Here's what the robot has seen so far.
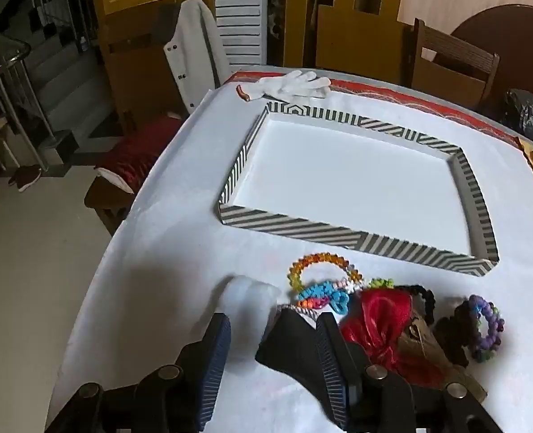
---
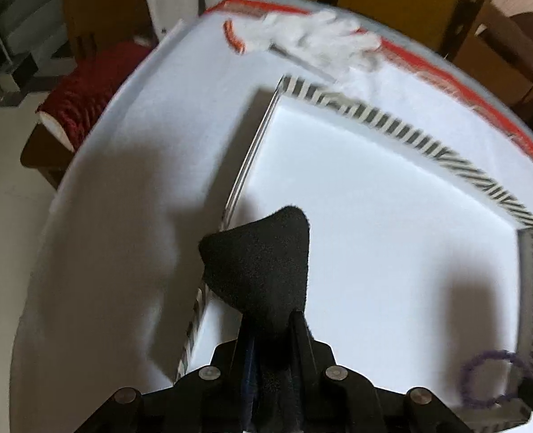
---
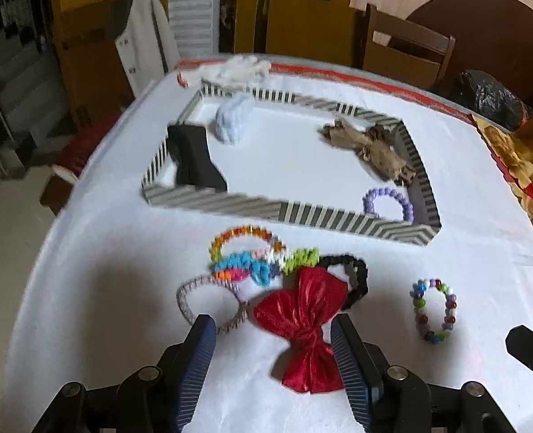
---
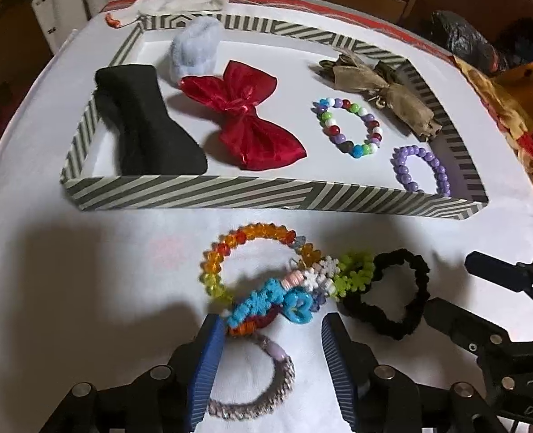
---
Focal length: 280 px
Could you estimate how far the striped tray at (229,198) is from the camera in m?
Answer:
0.16
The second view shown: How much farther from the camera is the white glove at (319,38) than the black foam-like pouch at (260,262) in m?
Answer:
0.16
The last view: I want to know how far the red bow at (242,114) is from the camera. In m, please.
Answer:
0.19
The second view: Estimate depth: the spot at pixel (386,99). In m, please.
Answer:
0.26
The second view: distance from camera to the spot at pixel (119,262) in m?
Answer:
0.15
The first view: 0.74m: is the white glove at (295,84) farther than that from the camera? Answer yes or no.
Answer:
no
